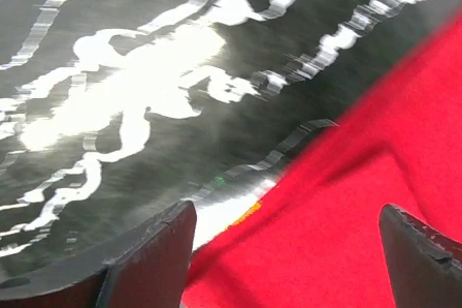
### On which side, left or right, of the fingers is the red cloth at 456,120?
right

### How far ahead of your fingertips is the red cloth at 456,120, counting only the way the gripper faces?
about 97 mm

